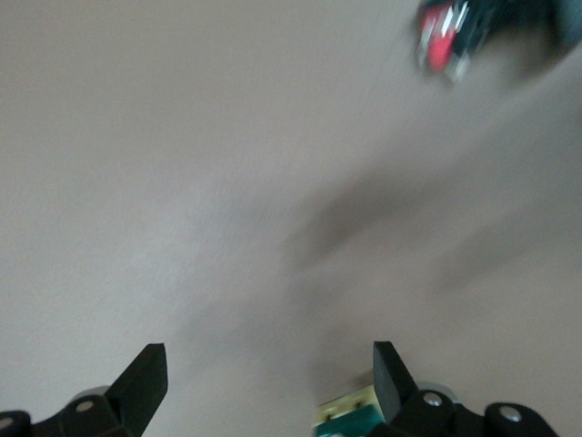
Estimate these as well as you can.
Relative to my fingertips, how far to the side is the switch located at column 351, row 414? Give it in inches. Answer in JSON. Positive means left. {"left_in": -1.8}
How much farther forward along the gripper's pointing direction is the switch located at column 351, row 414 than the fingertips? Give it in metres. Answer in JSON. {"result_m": 0.037}
